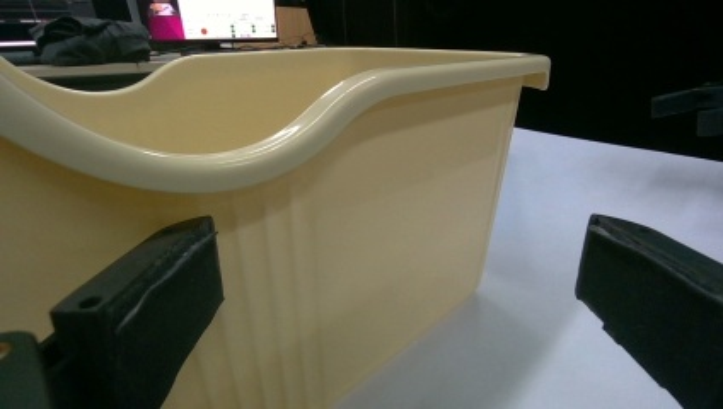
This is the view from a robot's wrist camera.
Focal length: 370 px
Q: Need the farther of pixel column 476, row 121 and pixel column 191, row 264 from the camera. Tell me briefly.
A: Pixel column 476, row 121 is further away.
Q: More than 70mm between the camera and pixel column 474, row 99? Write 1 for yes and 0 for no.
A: 1
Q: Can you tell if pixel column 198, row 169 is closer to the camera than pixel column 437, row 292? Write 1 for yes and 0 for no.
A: 1
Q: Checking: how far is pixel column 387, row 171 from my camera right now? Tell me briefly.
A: That's 145mm.
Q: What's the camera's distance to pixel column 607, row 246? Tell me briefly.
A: It's 79mm away.
